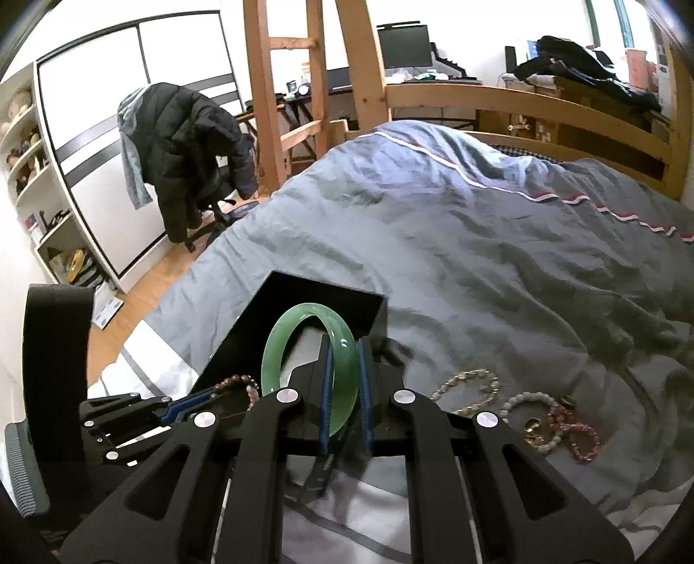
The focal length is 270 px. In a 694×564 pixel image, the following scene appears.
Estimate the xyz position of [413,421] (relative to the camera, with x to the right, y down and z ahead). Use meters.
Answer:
(0.019, 0.040, 0.066)

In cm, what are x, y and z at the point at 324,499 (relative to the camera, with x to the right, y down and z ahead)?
(-1.8, 17.6, 16.1)

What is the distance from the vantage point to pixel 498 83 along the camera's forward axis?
1.207 metres

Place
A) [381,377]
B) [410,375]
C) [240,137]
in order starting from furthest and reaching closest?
1. [240,137]
2. [410,375]
3. [381,377]

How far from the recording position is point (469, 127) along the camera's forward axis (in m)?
1.454

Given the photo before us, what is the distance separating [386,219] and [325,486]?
326 mm

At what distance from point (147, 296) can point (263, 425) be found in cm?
175.5

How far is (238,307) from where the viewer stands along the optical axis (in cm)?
29.1

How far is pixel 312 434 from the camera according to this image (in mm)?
66

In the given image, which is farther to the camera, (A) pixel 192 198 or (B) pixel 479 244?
(A) pixel 192 198

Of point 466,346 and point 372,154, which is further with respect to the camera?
point 372,154

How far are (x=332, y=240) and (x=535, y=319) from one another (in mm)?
260

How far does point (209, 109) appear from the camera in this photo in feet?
2.814

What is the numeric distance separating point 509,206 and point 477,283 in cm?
19.6

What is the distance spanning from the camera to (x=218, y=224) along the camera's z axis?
1.502m

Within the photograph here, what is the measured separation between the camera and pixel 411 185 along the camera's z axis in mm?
416

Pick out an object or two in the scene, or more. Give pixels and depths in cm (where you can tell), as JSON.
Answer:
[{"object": "black box", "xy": [243, 347], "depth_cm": 22.9}, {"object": "green bangle", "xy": [342, 373]}, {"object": "duvet", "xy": [476, 260], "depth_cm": 29.3}]

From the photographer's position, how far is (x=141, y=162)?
944 millimetres
